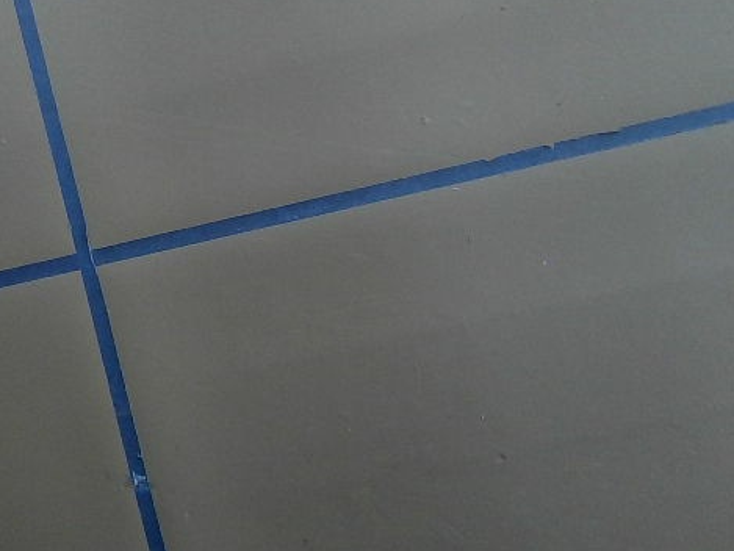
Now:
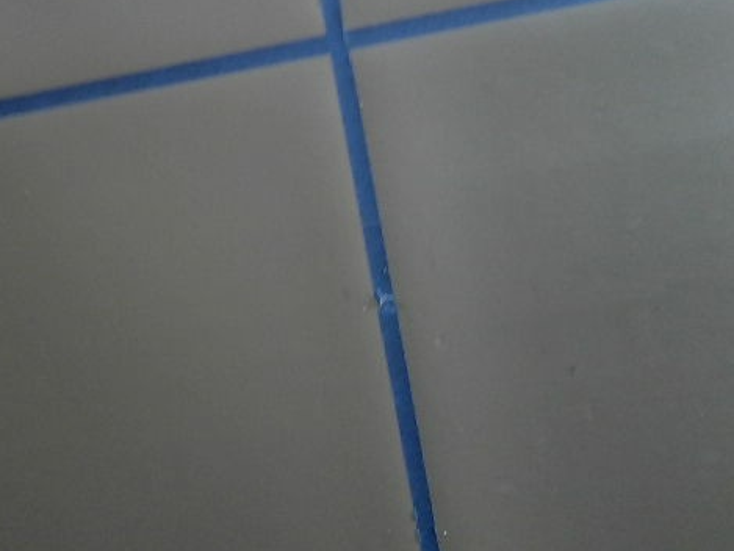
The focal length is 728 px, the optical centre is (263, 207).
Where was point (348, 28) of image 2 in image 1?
[93, 248]
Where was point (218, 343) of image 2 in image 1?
[2, 517]
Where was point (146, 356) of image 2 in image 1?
out of view
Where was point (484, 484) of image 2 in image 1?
out of view
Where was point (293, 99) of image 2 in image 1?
[52, 308]
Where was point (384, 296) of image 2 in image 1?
[138, 477]
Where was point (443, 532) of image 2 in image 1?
out of view
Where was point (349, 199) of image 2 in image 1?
[104, 392]
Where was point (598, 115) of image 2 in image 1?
[308, 316]
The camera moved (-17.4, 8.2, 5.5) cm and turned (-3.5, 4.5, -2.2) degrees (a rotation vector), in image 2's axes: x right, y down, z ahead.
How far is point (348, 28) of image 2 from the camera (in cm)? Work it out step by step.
Same point in image 1: (93, 248)
Lens distortion: small
With the camera's turn undone = (93, 248) rotated by (3.5, -4.5, 2.2) degrees = (31, 196)
Shift in x = 31 − 348 = -317 px
Pixels from centre = 31 − 263 = -232 px
Depth = (focal length × move right − pixels from centre × move ahead) / shift = (728 × (-17.4) − (-232) × 5.5) / (-317) = (-12667.2 − (-1276)) / (-317) = -11391.2 / (-317) = 35.9 cm
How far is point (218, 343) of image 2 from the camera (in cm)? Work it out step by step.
Same point in image 1: (2, 517)
Lens distortion: small
With the camera's turn undone = (2, 517) rotated by (3.5, -4.5, 2.2) degrees = (-69, 463)
Shift in x = -69 − 218 = -287 px
Pixels from centre = -69 − 263 = -332 px
Depth = (focal length × move right − pixels from centre × move ahead) / shift = (728 × (-17.4) − (-332) × 5.5) / (-287) = (-12667.2 − (-1826)) / (-287) = -10841.2 / (-287) = 37.8 cm
